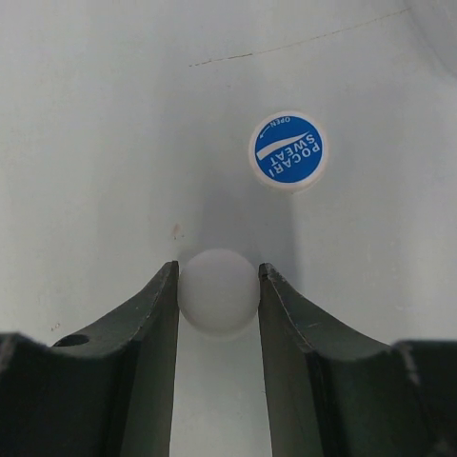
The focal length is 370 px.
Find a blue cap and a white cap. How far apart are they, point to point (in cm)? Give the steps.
Blue cap: at (288, 150), depth: about 13.7 cm
White cap: at (217, 291), depth: about 13.7 cm
Gap across the image: about 5.8 cm
Depth gap = 13.7 - 13.7 = 0.0 cm
Straight-line distance = sqrt(gap across the image^2 + depth gap^2) = sqrt(5.8^2 + 0.0^2) = 5.8 cm
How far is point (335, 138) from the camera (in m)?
0.149
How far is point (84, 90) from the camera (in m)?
0.169
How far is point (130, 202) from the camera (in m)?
0.165
